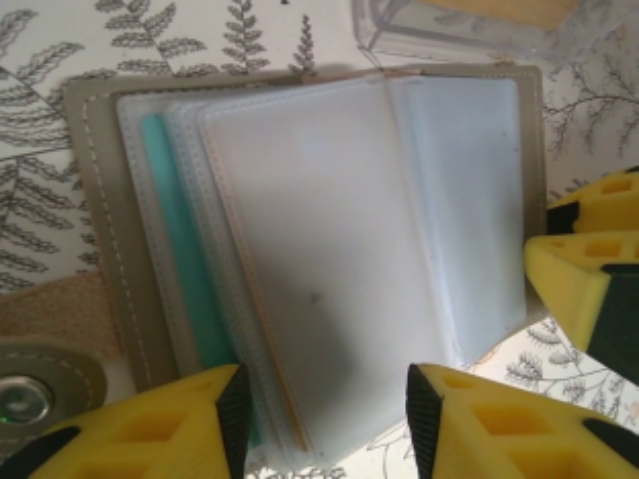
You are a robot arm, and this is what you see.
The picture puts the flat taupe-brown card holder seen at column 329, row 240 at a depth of 10 cm.
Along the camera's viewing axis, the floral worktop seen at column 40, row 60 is 8 cm out.
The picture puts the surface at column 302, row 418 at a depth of 10 cm.
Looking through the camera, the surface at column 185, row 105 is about 9 cm away.
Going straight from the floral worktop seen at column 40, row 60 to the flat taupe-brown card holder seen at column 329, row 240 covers 8 cm.
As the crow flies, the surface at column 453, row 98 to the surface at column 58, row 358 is 13 cm.
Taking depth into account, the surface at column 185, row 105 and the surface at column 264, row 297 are 5 cm apart.
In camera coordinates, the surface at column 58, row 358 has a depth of 8 cm.
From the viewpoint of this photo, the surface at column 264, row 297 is 9 cm away.
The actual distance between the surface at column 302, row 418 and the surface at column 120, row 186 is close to 7 cm.
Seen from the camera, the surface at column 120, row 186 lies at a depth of 9 cm.
